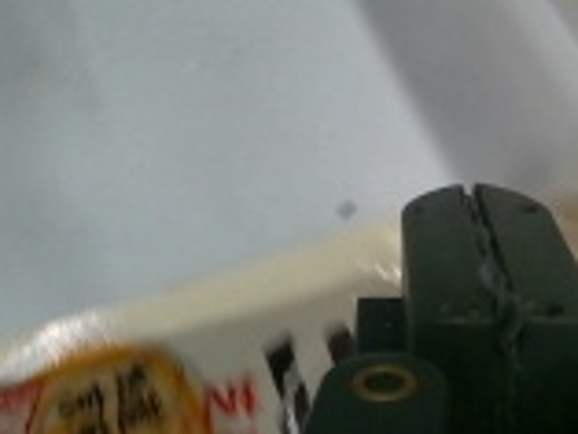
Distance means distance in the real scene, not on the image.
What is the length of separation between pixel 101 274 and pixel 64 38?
0.204ft

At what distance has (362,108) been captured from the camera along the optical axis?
6.55 inches

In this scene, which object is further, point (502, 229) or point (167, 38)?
point (167, 38)

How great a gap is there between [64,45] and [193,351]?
90mm

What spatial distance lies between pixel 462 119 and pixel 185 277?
0.207 feet

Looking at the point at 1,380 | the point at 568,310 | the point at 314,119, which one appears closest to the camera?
the point at 568,310

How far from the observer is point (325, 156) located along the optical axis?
0.535ft

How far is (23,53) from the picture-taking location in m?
0.19

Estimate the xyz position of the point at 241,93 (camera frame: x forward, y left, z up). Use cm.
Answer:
(17.5, 1.0, 2.7)

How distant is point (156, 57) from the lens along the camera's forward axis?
185 mm

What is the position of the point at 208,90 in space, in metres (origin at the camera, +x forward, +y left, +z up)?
(0.177, 0.017, 0.028)

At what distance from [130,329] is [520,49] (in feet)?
0.32

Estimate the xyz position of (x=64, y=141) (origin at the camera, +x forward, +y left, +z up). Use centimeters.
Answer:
(17.9, 4.7, 1.6)

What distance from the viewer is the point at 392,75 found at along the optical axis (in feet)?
0.55

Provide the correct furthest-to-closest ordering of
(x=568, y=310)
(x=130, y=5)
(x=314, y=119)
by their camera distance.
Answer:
(x=130, y=5) > (x=314, y=119) > (x=568, y=310)

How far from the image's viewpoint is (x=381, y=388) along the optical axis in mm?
73

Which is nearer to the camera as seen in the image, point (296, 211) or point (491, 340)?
point (491, 340)

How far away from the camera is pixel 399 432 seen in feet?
0.21

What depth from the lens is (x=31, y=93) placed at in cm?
18.7

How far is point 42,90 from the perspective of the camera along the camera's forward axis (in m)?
0.19

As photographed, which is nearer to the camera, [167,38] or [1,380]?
[1,380]

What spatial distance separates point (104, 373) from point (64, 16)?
95mm
